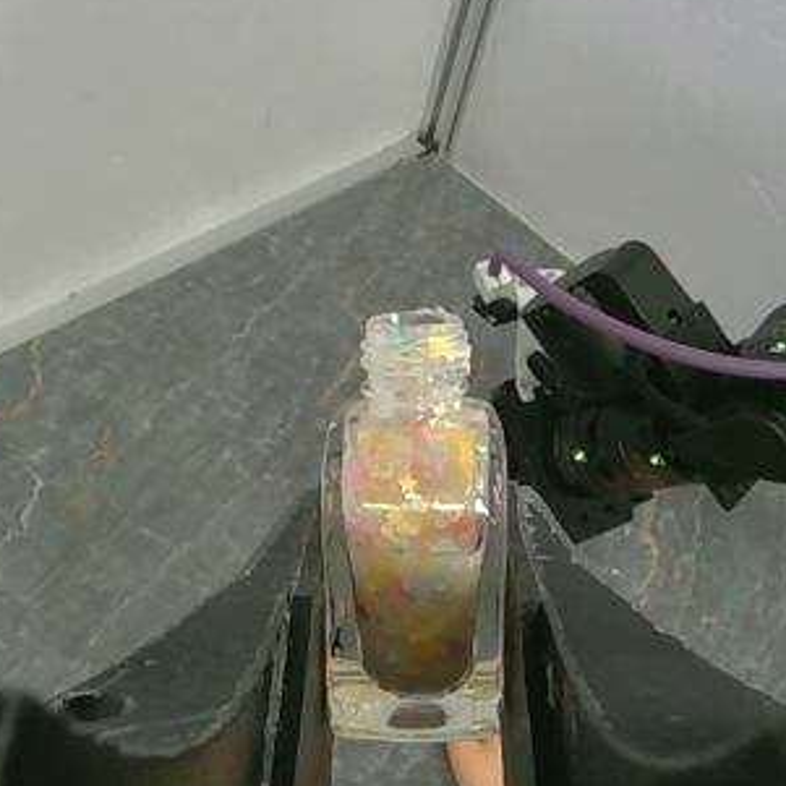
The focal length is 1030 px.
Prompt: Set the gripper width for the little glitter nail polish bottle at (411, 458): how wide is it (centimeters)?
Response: 2.0cm

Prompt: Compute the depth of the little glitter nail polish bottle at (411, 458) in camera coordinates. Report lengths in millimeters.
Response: 113mm

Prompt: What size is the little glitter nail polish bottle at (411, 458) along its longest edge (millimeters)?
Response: 49mm

